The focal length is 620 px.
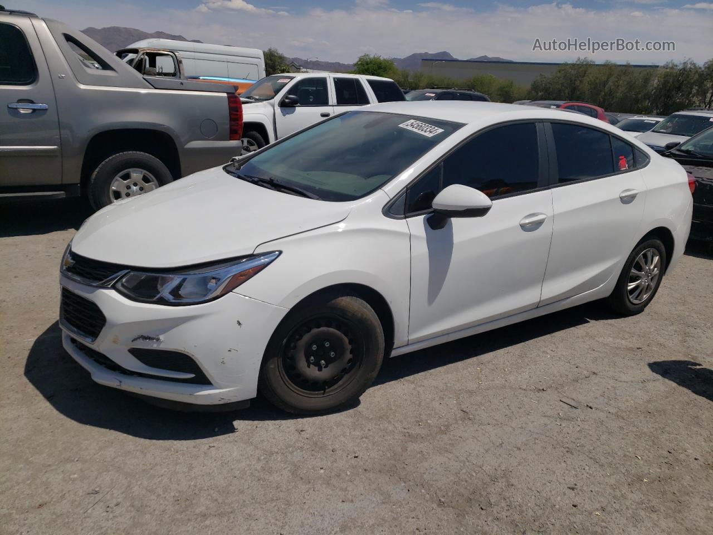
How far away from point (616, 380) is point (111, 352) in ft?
10.2

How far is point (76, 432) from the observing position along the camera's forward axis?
3045 millimetres

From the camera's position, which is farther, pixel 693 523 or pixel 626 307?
pixel 626 307

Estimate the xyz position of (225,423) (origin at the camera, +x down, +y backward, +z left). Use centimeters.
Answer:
(82, -322, 69)

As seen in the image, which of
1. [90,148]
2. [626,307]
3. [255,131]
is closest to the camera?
[626,307]

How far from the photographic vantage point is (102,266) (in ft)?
10.1

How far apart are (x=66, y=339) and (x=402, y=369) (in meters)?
2.00

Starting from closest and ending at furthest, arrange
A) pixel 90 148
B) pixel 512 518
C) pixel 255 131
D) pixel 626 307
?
pixel 512 518, pixel 626 307, pixel 90 148, pixel 255 131

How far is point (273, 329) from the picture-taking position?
3.00 m

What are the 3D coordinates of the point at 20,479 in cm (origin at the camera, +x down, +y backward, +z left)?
(93, -269, 147)

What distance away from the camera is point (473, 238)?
12.0 ft

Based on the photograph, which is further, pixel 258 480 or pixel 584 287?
pixel 584 287

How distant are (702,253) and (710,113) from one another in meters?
8.12

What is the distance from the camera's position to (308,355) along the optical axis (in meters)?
3.21

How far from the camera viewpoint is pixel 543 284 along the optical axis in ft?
13.7

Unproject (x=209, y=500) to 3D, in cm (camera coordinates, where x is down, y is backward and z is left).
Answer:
(101, -267, 63)

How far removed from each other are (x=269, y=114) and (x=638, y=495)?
9.18 m

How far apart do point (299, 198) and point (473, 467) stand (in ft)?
5.60

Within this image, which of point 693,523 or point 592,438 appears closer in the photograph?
point 693,523

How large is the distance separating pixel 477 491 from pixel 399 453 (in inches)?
16.9

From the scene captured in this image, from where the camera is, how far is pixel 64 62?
19.9 feet

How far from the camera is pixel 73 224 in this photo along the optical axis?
6.80 m

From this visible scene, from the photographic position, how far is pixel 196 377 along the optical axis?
296 cm
